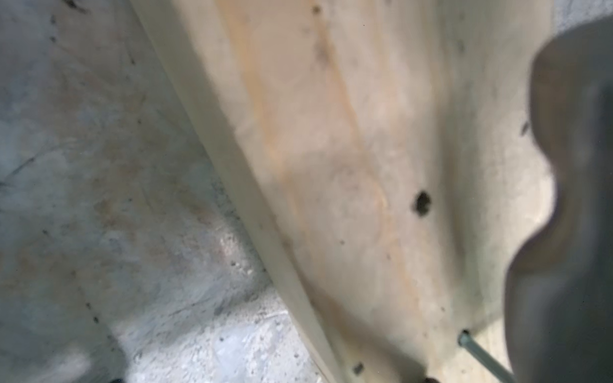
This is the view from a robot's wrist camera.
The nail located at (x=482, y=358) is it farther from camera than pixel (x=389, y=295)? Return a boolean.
true

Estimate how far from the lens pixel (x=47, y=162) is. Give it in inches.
~2.8 in

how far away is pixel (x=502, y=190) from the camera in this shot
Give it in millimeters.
~92 mm

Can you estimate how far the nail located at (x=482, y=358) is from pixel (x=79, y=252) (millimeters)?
~114 mm

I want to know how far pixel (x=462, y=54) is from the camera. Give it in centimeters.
~7.3 cm

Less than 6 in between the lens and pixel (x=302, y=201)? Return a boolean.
true

